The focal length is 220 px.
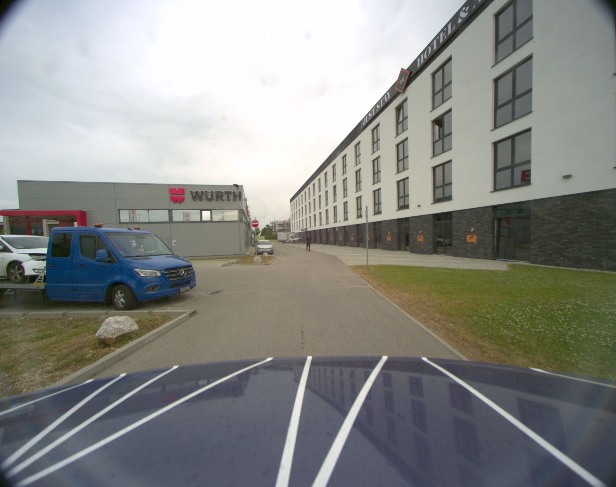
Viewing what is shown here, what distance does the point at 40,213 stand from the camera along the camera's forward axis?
17165mm

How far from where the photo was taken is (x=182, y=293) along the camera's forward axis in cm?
641

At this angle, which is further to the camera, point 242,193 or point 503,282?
point 242,193

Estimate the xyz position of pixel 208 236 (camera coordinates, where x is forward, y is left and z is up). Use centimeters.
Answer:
(2046, 904, 64)

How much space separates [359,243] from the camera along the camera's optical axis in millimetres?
27669

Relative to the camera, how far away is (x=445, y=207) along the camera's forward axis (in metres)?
14.5

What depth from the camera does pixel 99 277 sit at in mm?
5628

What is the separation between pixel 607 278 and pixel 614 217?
2192 mm

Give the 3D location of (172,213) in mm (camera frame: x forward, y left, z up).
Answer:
(19833, 11976, 2655)

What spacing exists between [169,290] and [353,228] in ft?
80.5

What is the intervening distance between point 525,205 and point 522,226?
3.53ft

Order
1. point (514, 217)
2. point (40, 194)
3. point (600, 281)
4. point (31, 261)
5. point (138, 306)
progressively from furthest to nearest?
point (40, 194) → point (514, 217) → point (600, 281) → point (31, 261) → point (138, 306)

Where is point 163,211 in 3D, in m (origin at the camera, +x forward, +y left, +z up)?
(19.76, 12.62, 2.81)

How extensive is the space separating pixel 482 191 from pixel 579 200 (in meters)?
3.91

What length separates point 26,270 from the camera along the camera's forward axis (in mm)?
6139

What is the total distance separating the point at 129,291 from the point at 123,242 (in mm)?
1578

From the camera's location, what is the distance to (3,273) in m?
6.28

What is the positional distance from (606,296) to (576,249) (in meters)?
4.69

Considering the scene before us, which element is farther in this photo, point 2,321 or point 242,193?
point 242,193

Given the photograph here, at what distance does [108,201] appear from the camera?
18.6 meters

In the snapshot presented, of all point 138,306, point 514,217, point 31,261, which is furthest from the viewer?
point 514,217

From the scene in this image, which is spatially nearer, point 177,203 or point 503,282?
point 503,282

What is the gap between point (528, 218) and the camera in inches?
400
